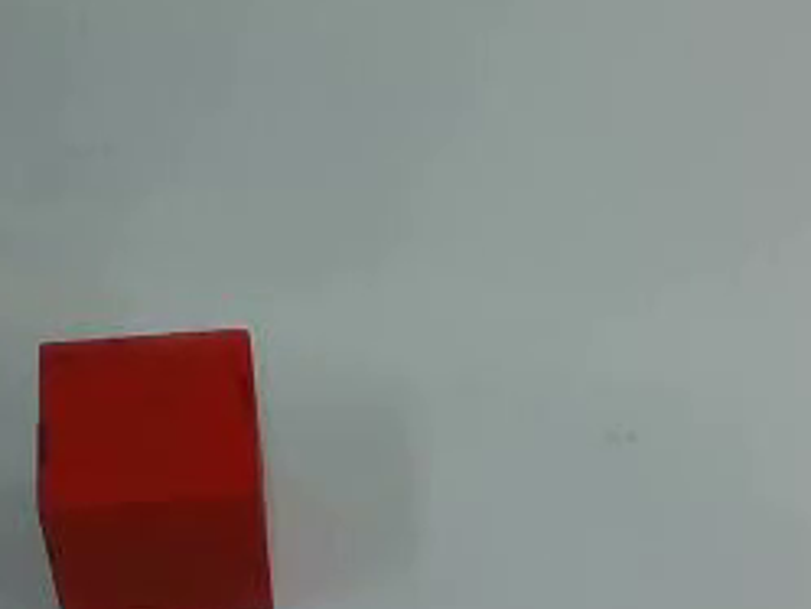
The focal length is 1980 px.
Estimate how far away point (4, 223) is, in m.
0.557
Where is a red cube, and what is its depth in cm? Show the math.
Position in the image: (148, 451)
Opposite edges: (41, 488), (259, 471)
Apparent size = √((259 - 41)² + (488 - 471)²) = 219 px
Physical size ≈ 4.8 cm
Distance from the camera = focal length × physical size / apparent size = 1980 × 4.8 / 219 = 43.4 cm
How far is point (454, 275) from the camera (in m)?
0.535
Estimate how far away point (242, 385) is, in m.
0.449
